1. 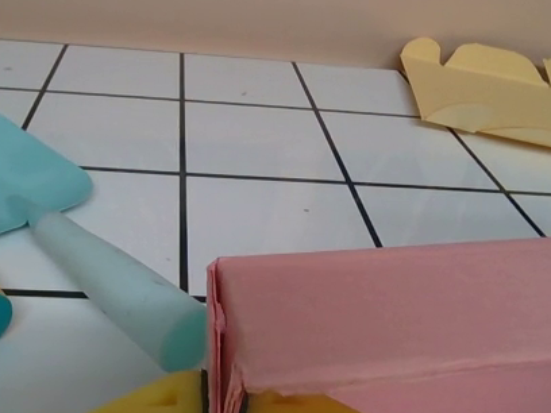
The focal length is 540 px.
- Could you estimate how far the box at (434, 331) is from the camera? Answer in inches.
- 3.4 inches
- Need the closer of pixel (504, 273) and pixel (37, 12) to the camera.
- pixel (504, 273)
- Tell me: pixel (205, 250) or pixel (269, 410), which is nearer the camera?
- pixel (269, 410)
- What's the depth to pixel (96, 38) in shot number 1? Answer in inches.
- 18.9 inches
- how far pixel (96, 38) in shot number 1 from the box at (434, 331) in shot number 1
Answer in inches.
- 18.5 inches
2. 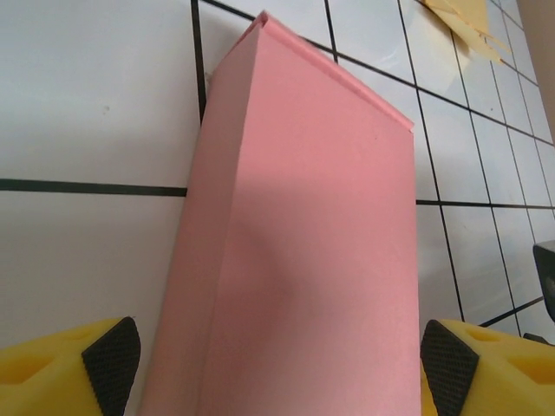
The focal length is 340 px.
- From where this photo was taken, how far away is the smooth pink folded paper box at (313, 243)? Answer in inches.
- 4.9 inches
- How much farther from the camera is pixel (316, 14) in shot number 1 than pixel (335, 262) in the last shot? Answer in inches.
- 14.7 inches
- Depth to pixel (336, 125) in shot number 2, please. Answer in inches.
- 5.7 inches
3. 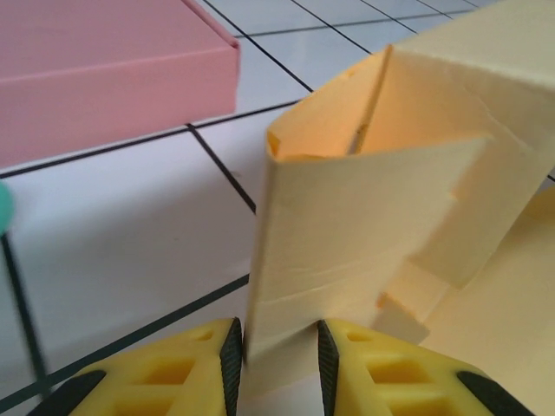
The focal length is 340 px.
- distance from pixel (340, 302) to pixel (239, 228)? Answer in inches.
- 3.2 inches
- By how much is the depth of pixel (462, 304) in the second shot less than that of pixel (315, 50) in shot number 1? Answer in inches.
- 10.3 inches
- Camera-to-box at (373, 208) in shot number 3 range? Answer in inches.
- 2.6 inches
